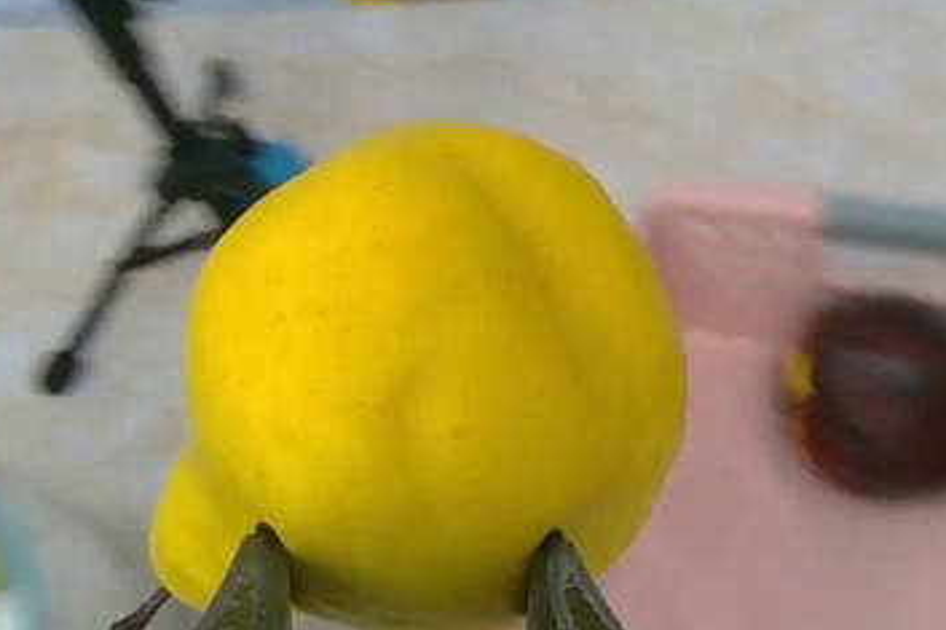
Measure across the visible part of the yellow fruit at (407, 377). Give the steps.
Actual size ~ 6.4 cm
Edge pixels: (188, 341), (682, 423)
Size in pixels = sqrt((682 - 188)**2 + (423 - 341)**2) = 501 px
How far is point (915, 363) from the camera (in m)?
0.38
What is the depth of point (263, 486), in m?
0.13
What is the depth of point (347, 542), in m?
0.13
